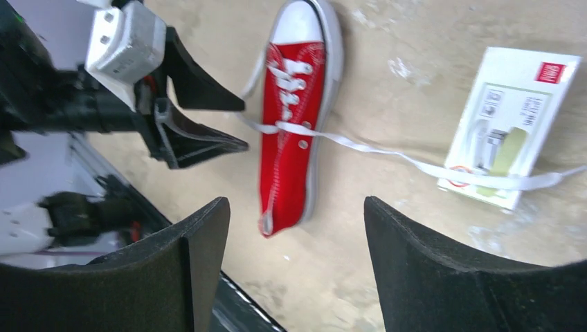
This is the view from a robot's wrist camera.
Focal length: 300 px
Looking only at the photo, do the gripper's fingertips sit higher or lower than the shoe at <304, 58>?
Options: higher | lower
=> lower
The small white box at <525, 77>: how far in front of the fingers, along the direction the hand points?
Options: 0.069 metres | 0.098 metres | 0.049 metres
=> 0.098 metres
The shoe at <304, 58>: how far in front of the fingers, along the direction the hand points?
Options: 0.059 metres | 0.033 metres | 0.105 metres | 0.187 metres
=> 0.187 metres
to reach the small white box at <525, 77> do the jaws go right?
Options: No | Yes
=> Yes
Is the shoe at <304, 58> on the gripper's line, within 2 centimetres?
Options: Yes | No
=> No
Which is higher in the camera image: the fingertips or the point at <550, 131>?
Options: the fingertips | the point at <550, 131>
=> the point at <550, 131>
